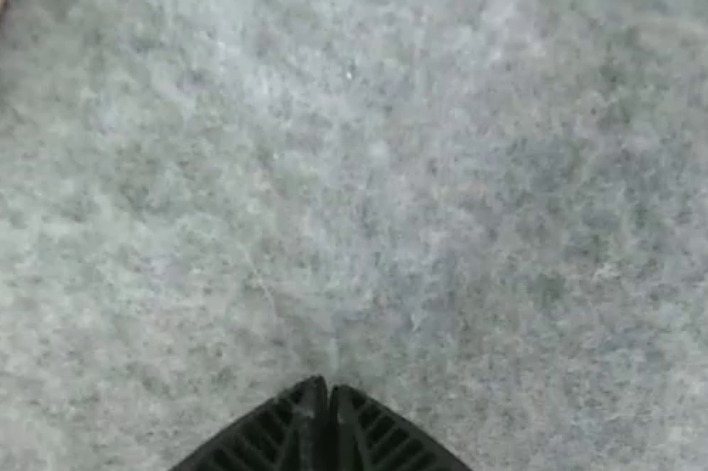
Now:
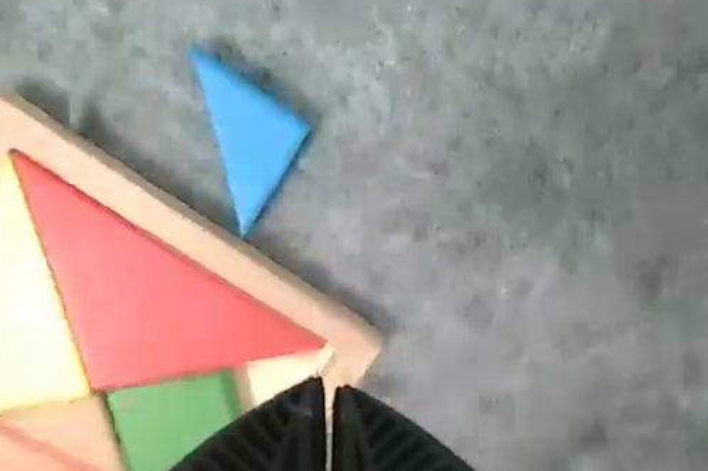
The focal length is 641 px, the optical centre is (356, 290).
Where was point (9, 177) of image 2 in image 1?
out of view
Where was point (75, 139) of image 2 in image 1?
out of view
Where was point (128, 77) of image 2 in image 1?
out of view
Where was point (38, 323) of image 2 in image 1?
out of view
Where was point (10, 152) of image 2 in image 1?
out of view
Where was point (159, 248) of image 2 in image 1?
out of view
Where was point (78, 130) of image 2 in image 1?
out of view
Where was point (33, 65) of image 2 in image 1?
out of view
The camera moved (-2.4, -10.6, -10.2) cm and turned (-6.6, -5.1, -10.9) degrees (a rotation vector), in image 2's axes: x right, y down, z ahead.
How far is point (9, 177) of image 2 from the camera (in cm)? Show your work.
In image 1: out of view, so can't triangulate
Depth by eye ≈ 17.7 cm
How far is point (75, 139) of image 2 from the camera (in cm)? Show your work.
In image 1: out of view, so can't triangulate
Depth by eye ≈ 17.7 cm
